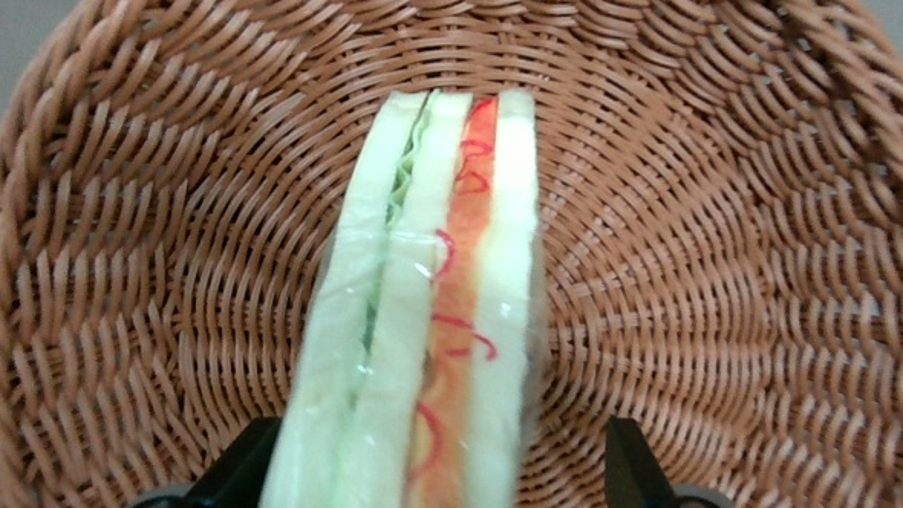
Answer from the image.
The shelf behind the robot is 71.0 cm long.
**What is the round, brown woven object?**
It is a wicker basket.

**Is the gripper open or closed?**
The gripper is open, with its two black fingers apart.

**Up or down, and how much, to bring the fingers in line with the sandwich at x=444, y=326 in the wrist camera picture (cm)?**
up: 3.9 centimeters

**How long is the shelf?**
71.0 cm

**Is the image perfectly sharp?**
No, the image looks somewhat soft and grainy.

